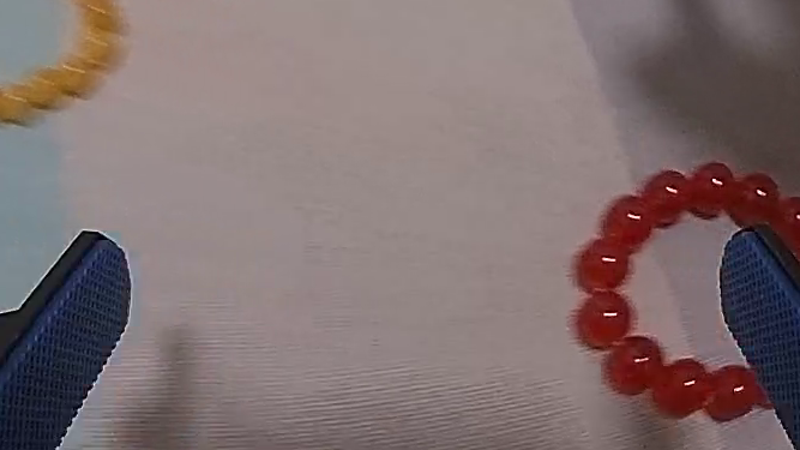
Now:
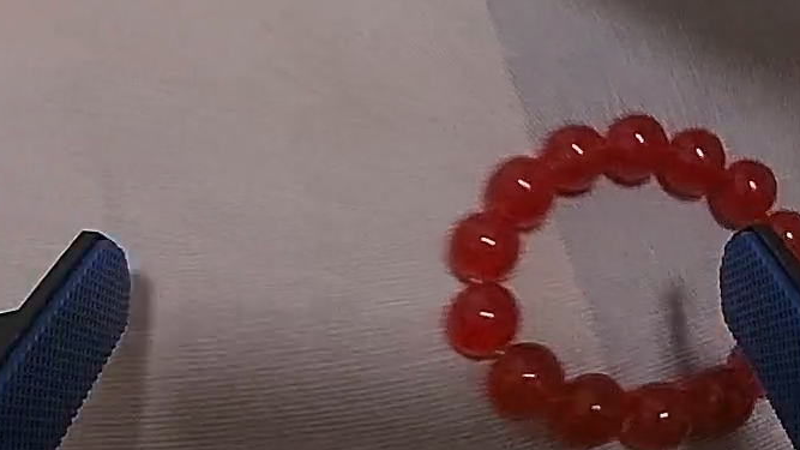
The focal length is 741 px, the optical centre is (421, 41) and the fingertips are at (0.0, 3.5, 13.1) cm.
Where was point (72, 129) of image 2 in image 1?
[269, 174]
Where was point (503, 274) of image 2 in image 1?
[619, 285]
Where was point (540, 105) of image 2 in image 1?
[638, 154]
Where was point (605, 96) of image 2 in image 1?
[685, 147]
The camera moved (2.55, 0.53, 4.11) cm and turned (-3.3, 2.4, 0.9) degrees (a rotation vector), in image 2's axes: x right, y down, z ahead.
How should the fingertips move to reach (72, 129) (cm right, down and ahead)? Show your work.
In image 1: (269, 174)
Lens distortion: too large to triangulate
Depth ≈ 13.6 cm
Right of the camera ≈ -7.0 cm
Down from the camera ≈ 1.8 cm
Offset = (right, down, depth) - fingertips = (-7.0, 1.8, 13.6) - (0.0, 3.5, 13.1) = (-7.0, -1.7, 0.5) cm
Would closing now pinch that exact spot? no
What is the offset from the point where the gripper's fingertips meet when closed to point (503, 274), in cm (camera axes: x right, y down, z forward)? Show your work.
In image 1: (619, 285)
Lens distortion: too large to triangulate
Depth ≈ 12.9 cm
Right of the camera ≈ 1.5 cm
Down from the camera ≈ 4.2 cm
Offset = (right, down, depth) - fingertips = (1.5, 4.2, 12.9) - (0.0, 3.5, 13.1) = (1.5, 0.7, -0.2) cm
Would closing now pinch that exact spot? yes
